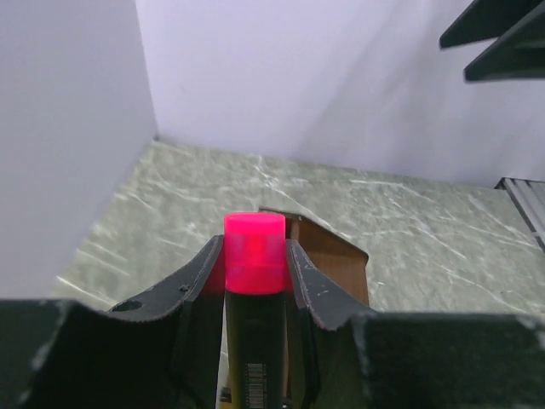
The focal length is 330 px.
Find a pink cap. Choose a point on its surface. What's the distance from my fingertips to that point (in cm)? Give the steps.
Where the fingertips would meet: at (258, 246), depth ≈ 14.9 cm
Pink cap: at (254, 244), depth ≈ 13.3 cm
Forward = object depth - fingertip depth = 13.3 - 14.9 = -1.6 cm
Right of the fingertips ≈ -0.1 cm
Down from the fingertips ≈ -0.3 cm
Total distance = √(forward² + right² + down²) = √((-1.6)² + (-0.1)² + (-0.3)²) = 1.6 cm
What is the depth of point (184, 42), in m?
0.56
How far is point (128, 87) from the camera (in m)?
0.55
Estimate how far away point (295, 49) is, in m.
0.55
